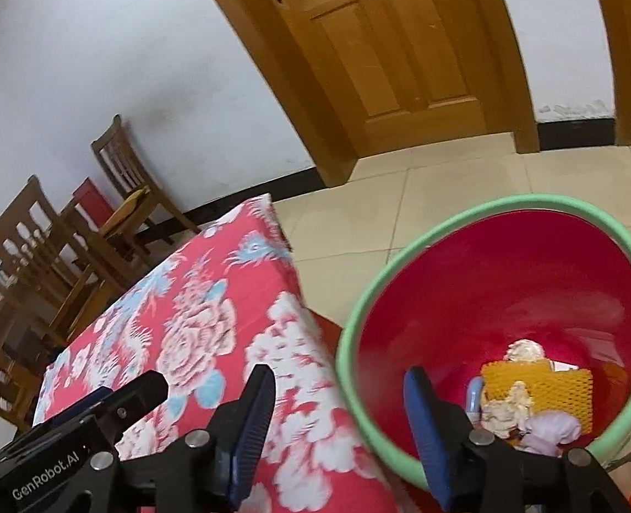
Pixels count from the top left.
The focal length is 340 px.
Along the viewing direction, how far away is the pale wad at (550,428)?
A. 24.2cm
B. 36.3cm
A
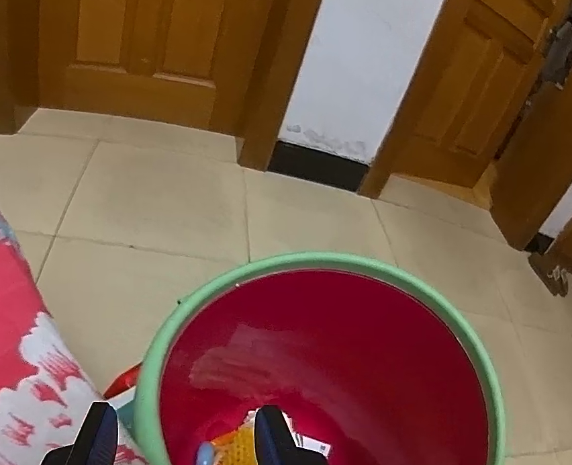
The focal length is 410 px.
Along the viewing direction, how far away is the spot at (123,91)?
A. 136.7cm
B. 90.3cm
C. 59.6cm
A
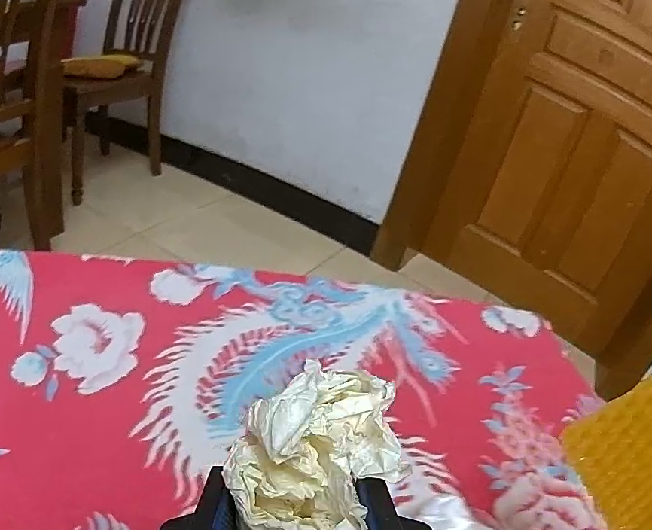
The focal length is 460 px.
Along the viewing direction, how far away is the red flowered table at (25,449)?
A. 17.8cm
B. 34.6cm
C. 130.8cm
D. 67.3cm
A
